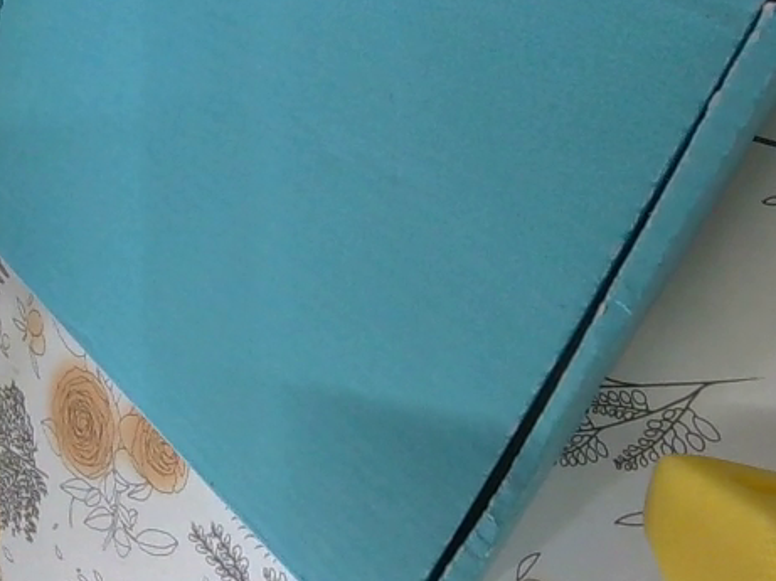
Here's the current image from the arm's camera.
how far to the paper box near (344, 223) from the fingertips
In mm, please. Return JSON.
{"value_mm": 50}

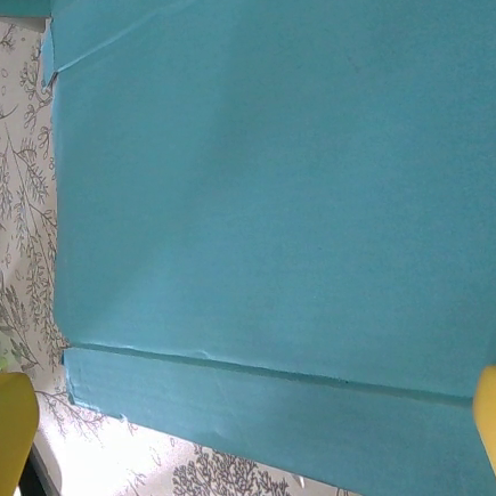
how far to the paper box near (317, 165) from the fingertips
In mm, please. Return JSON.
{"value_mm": 61}

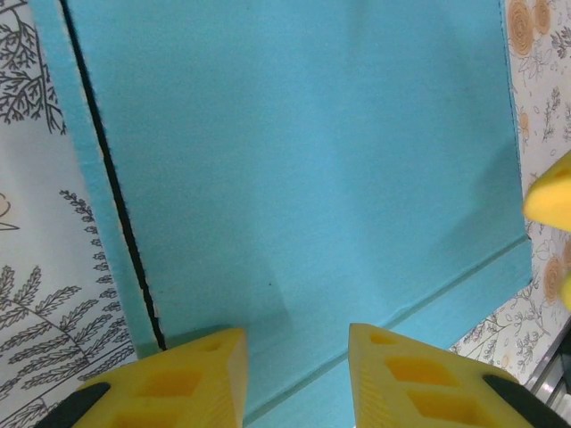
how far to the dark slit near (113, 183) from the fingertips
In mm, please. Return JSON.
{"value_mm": 61}

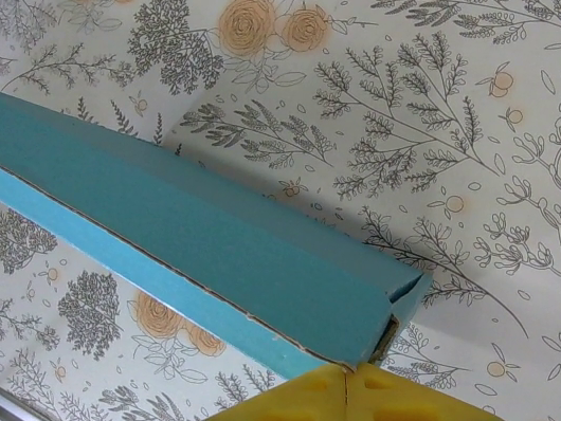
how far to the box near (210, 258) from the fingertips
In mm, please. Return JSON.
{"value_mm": 49}

